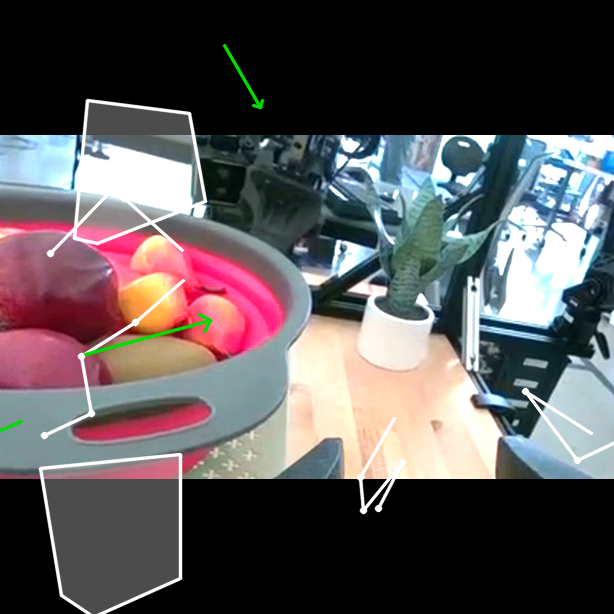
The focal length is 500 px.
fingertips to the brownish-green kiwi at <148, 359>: 143 millimeters
